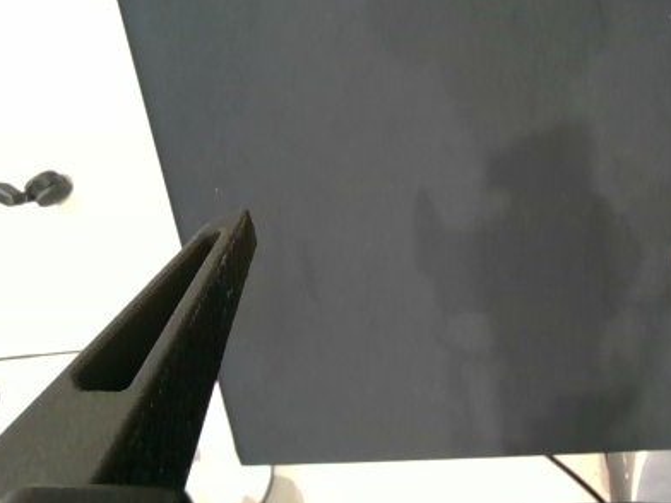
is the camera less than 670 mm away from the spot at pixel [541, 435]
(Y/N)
Y

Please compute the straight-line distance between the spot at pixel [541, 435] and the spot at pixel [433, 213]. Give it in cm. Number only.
16.1

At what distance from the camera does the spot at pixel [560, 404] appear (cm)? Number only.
33.7

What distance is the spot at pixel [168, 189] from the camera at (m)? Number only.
0.398

